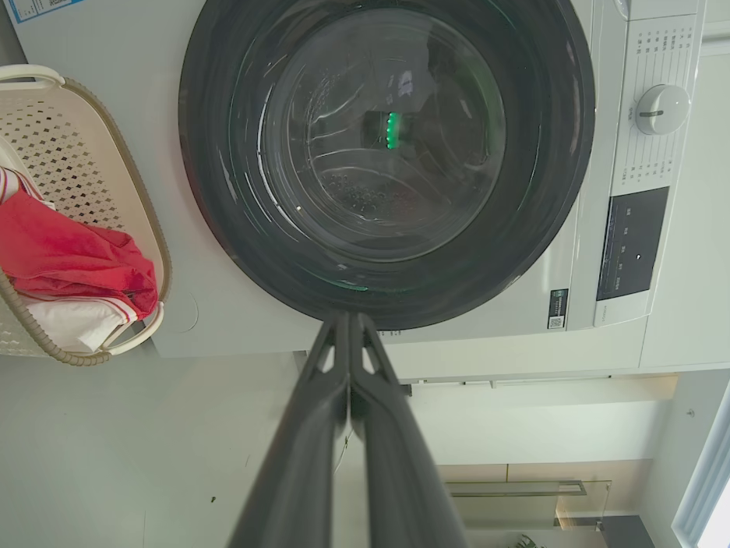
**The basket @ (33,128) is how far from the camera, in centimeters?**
Approximately 42.4 centimeters.

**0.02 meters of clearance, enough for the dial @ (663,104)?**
No.

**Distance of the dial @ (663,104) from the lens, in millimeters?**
Roughly 365 millimeters from the viewpoint.

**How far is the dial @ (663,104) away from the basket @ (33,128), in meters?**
About 0.674 meters, straight-line.

